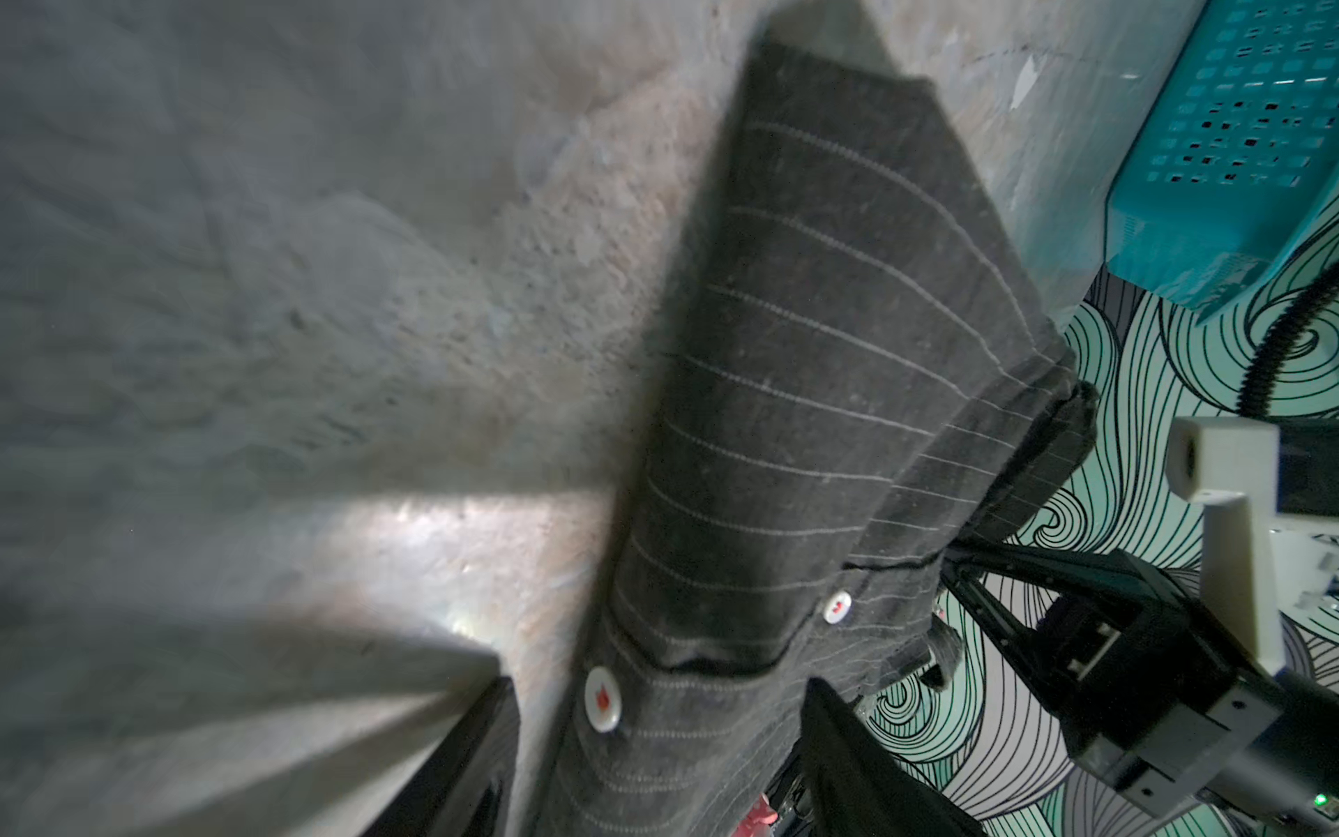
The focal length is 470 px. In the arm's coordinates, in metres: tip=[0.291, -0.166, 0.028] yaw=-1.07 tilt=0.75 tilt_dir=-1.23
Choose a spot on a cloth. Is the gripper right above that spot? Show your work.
Cloth: at (876, 364)
Where the gripper would land: (642, 683)
Error right in the image ≈ 0.044 m
Error up in the image ≈ 0.058 m
Image right, in the arm's axes = (cos(yaw), sin(yaw)) = (cos(-1.07), sin(-1.07)) = (0.480, -0.877)
Image up, in the arm's axes = (-sin(yaw), cos(yaw)) = (0.877, 0.480)
Move = error right × image right + error up × image up = 0.044 × (0.480, -0.877) + 0.058 × (0.877, 0.480) = (0.072, -0.011) m
New position = tip + move = (0.291, -0.166) + (0.072, -0.011) = (0.363, -0.177) m
Length of the move = √(0.072² + (-0.011)²) = 0.073 m
Lined up (within 0.02 m)? 0.073 ≥ 0.02, so no
